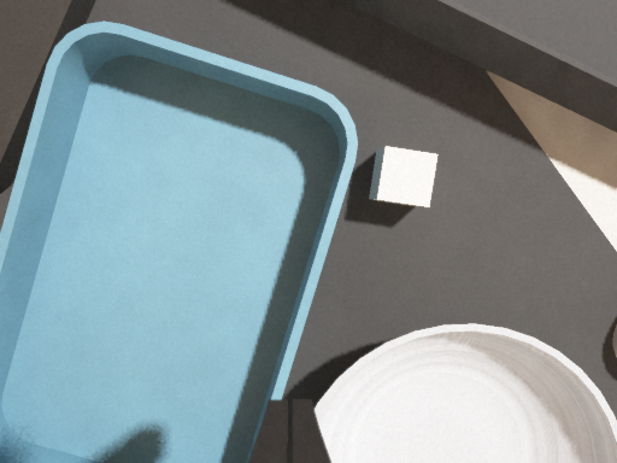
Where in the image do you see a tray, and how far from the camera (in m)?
(160, 250), 0.238 m

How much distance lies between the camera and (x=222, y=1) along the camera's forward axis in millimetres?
235

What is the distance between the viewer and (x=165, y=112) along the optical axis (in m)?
0.23

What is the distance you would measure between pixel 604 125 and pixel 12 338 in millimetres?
294

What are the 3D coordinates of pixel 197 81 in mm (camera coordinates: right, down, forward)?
(-51, -69, 234)

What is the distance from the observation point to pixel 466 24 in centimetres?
20.7

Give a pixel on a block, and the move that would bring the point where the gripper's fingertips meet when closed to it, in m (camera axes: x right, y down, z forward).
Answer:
[403, 176], offset (0.045, -0.072, 0.090)

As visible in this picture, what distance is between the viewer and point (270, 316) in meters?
0.24

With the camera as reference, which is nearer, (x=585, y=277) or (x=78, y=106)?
(x=78, y=106)

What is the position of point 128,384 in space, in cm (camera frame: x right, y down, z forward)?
(-8.5, 7.2, 24.2)

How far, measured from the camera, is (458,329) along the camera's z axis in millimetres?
212

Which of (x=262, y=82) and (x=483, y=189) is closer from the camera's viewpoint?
(x=262, y=82)

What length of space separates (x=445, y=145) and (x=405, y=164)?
35 mm

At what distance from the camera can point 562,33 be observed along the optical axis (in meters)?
0.24

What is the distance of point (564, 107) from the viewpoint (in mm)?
246

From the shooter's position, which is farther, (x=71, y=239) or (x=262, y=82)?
(x=71, y=239)

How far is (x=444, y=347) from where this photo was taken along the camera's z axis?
235 mm

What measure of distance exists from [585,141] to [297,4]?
15.2cm

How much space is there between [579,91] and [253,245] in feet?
0.52
